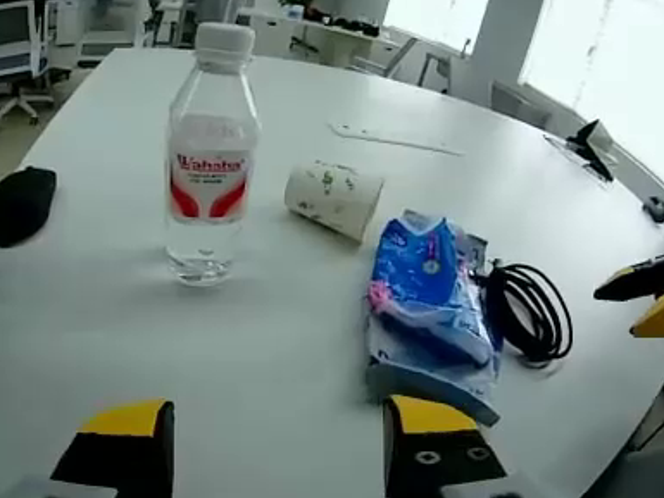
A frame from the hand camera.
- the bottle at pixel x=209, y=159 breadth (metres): 0.05
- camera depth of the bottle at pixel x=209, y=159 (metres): 0.20
